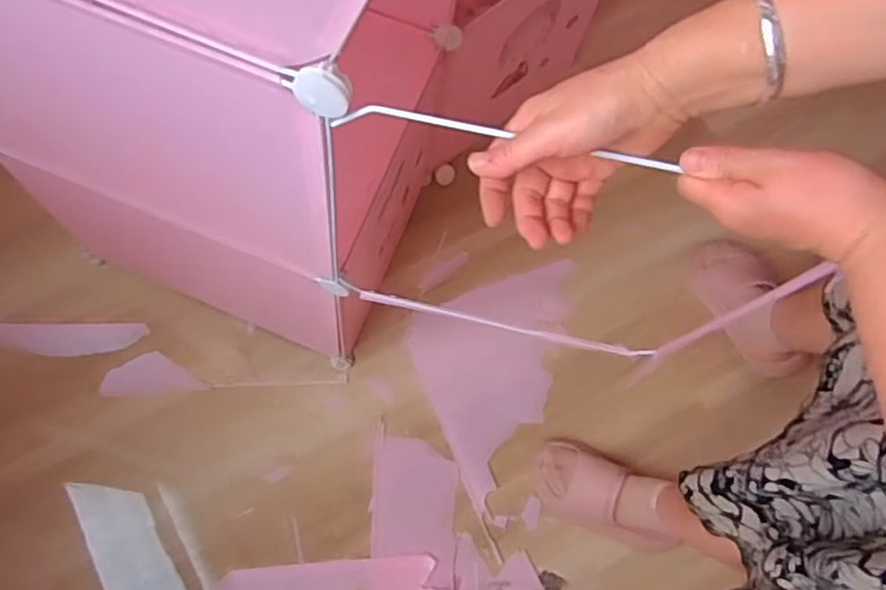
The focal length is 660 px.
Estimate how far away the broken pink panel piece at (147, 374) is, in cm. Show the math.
Edge pixels: (100, 392), (206, 386)
Real span ≈ 17.3 cm
Span in pixels = √((206 − 100)² + (392 − 386)²) = 106 px
Depth = focal length × real span ÷ span in pixels = 660 × 17.3 ÷ 106 = 107.7 cm
